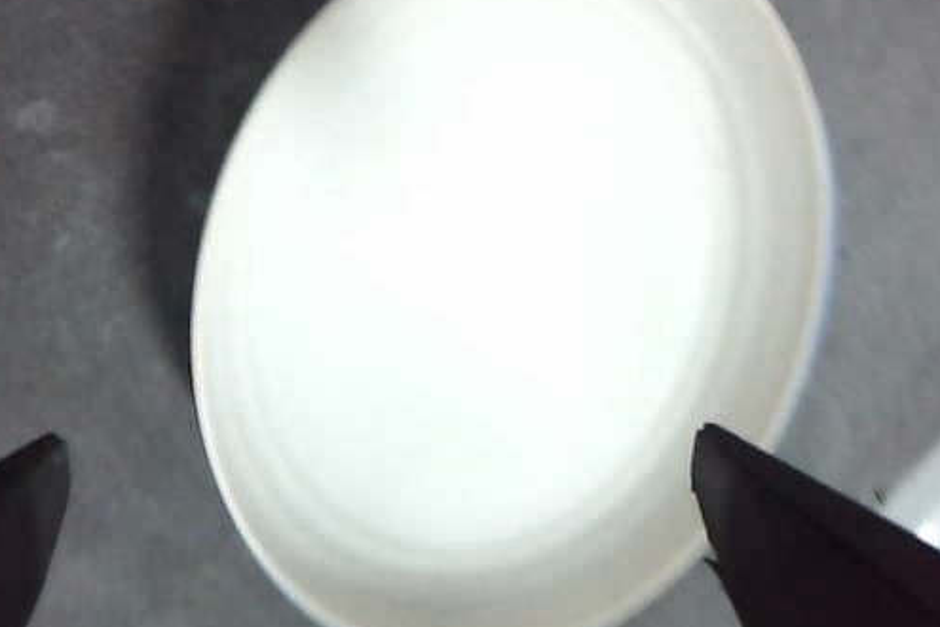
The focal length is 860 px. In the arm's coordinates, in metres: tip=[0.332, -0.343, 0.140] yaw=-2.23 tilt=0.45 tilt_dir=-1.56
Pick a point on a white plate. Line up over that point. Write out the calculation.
White plate: pixel (523, 247)
Spot straight below the gripper: (240, 329)
Error right in the image ≈ 0.085 m
Error up in the image ≈ 0.018 m
Image right, in the arm's axes = (cos(yaw), sin(yaw)) = (cos(-2.23), sin(-2.23)) = (-0.612, -0.790)
Image up, in the arm's axes = (-sin(yaw), cos(yaw)) = (0.790, -0.612)
Move = error right * image right + error up * image up = 0.085 * (-0.612, -0.790) + 0.018 * (0.790, -0.612) = (-0.038, -0.078) m
New position = tip + move = (0.332, -0.343) + (-0.038, -0.078) = (0.294, -0.421) m
Length of the move = sqrt((-0.038)^2 + (-0.078)^2) = 0.087 m
Lined up before moving (within 0.02 m)? 0.087 >= 0.02, so no
